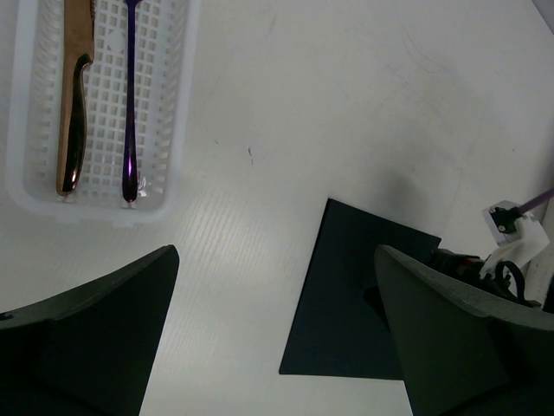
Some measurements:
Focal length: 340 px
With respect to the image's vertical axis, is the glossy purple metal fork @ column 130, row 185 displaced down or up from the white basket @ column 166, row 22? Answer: down
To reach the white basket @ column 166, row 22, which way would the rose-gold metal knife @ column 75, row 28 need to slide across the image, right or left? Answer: right
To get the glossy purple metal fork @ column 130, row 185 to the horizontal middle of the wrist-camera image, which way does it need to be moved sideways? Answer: right
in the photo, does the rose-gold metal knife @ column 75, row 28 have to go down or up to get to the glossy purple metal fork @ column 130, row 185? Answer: down
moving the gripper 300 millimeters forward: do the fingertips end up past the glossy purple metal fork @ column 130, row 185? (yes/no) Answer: yes
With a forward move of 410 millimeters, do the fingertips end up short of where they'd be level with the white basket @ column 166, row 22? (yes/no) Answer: no
